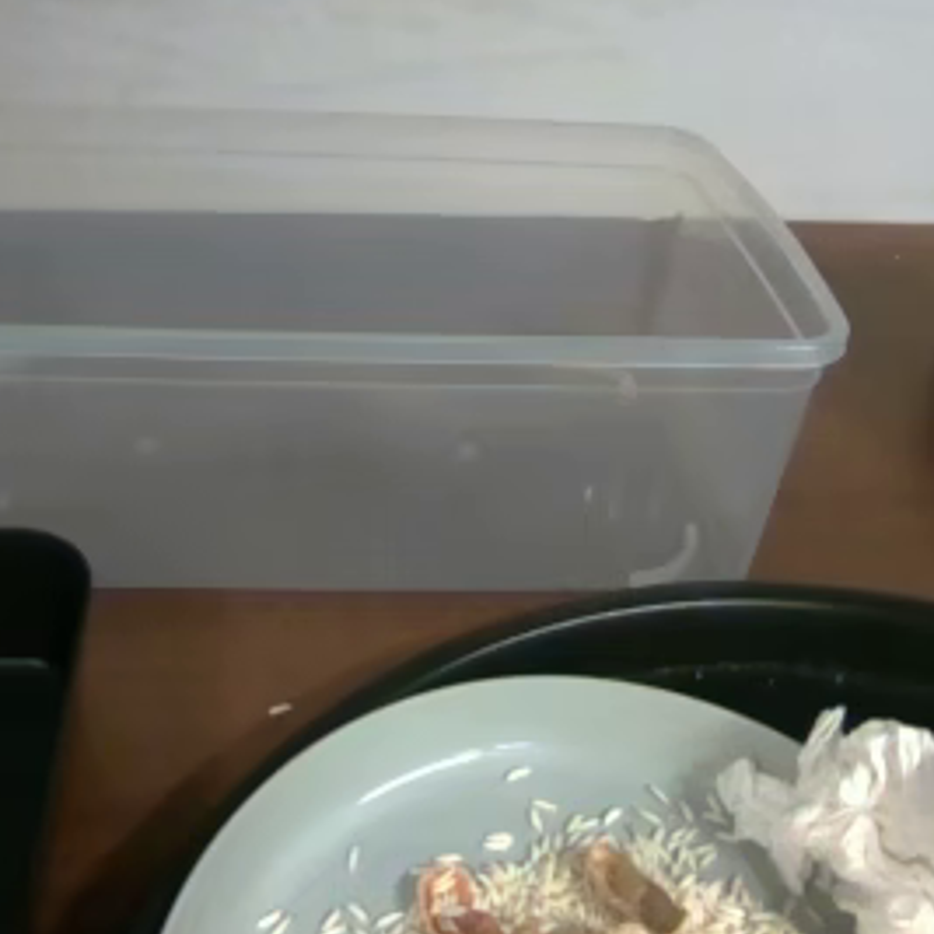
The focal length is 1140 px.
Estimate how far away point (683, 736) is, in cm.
29.8
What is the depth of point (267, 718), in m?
0.311
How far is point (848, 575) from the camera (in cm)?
38.2
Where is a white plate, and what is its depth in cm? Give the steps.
Position in the image: (397, 795)
Endpoints: (171, 912), (719, 709)
Size in pixels = √((719 - 171)² + (912 - 709)²) = 584 px
True size ≈ 14.5 cm
Distance from the camera = focal length × true size / size in pixels = 1140 × 14.5 / 584 = 28.3 cm
